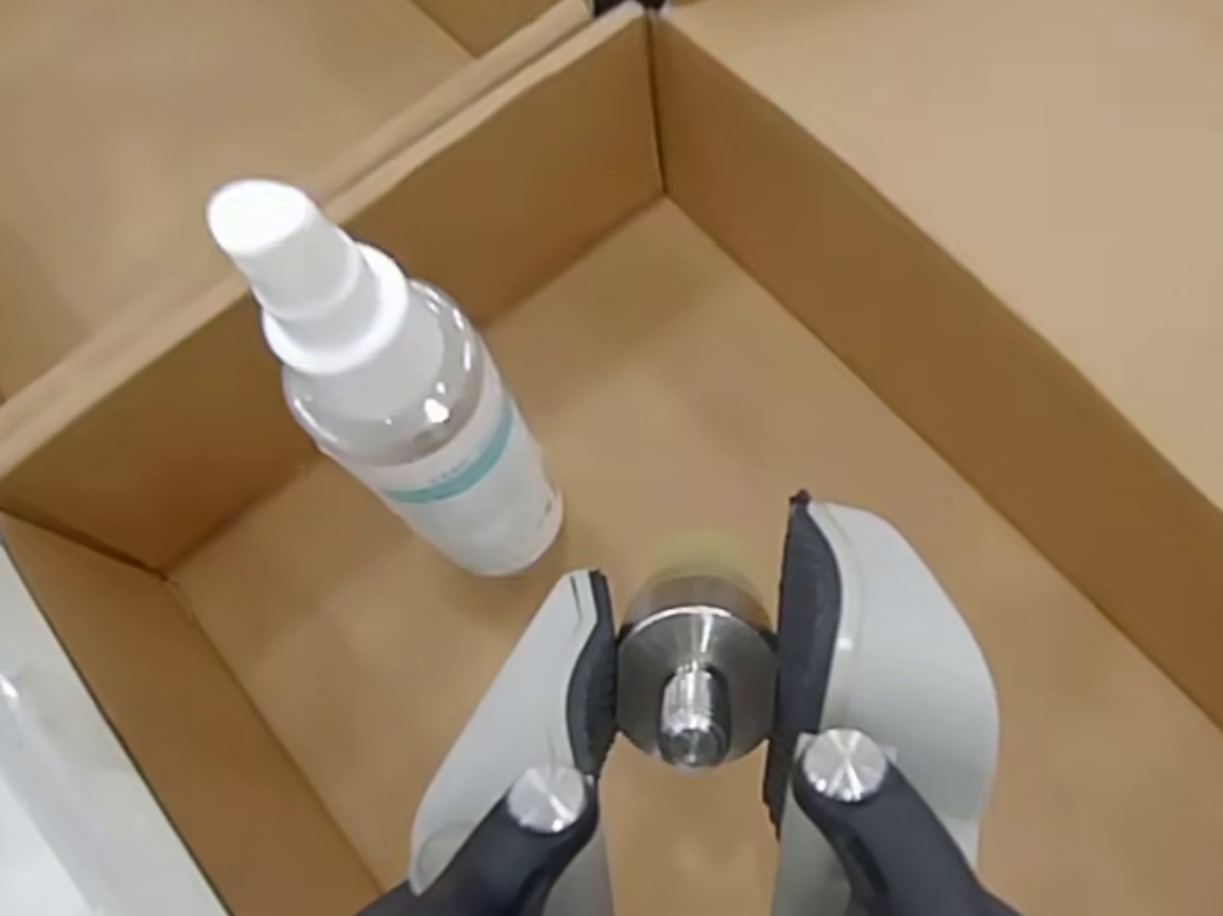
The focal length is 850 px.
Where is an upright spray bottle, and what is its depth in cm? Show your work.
Pixel: (406, 400)
Edges: (305, 433), (460, 308)
Size in the image = sqrt((460 - 305)^2 + (433 - 308)^2) = 199 px
Actual size: about 3.7 cm
Depth = focal length * actual size / size in the image = 850 * 3.7 / 199 = 15.8 cm
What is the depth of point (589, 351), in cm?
26.8
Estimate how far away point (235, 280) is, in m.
0.206
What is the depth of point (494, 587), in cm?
24.9
